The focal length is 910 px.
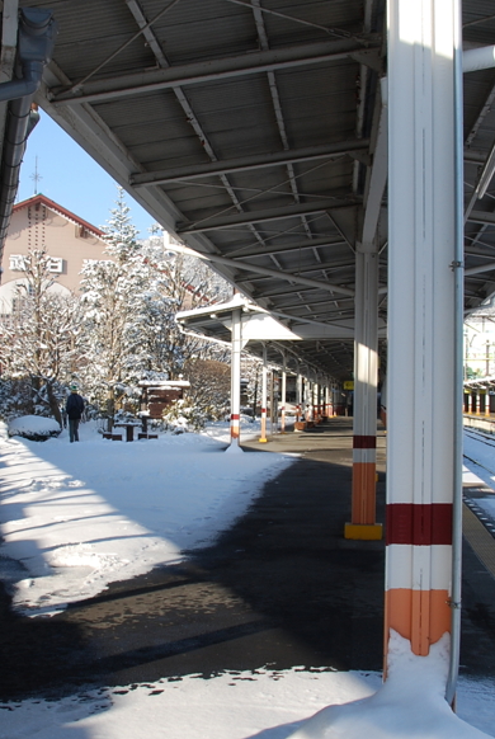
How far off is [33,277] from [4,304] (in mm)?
28472

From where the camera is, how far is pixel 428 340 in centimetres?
502

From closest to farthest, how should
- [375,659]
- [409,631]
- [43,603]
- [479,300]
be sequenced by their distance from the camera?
[409,631] < [375,659] < [43,603] < [479,300]

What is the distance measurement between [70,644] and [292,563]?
12.9ft

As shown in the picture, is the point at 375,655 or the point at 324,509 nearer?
the point at 375,655

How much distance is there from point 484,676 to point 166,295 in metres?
51.3

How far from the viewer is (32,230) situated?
78.0 meters

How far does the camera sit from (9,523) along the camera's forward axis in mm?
12940

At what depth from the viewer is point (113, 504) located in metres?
14.4

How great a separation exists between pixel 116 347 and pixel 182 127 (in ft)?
119

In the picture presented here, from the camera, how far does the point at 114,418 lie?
126 feet

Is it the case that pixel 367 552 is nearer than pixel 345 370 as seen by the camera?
Yes

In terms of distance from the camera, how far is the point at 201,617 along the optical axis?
7.51 meters

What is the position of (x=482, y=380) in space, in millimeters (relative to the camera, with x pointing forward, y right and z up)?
(68366, 17554, -825)

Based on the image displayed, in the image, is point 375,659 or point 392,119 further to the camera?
point 375,659

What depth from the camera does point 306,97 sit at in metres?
9.70

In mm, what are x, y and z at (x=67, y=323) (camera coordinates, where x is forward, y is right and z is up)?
(48883, -9736, 2501)

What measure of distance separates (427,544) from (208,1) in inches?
191

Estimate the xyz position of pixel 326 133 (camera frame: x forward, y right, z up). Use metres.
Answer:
(10.90, 0.94, 2.80)

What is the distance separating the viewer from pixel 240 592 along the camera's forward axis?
8528mm

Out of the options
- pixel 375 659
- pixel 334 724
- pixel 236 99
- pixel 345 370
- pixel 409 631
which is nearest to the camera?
pixel 334 724

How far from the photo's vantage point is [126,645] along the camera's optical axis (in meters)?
6.63

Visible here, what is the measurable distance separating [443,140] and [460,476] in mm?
1848
